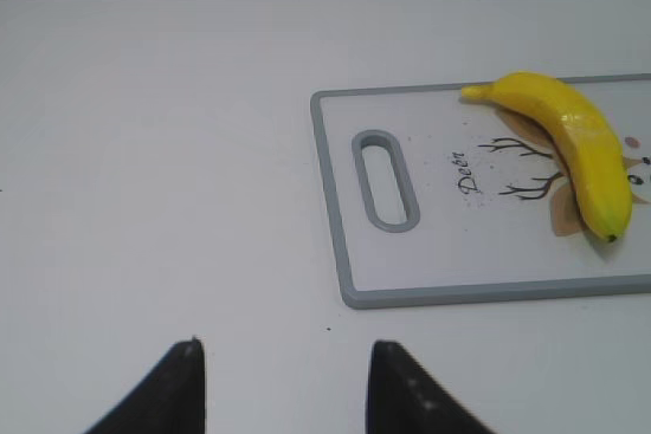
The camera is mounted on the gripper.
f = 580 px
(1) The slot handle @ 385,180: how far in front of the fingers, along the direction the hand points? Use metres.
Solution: 0.347 m
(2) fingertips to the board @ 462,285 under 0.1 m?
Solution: no
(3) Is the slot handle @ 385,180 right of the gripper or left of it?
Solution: right
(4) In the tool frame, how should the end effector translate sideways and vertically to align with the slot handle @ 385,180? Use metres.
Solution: right by 0.083 m, then down by 0.052 m
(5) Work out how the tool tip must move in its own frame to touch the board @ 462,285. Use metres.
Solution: right by 0.123 m, then down by 0.101 m, then forward by 0.258 m
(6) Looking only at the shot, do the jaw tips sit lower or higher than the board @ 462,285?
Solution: lower
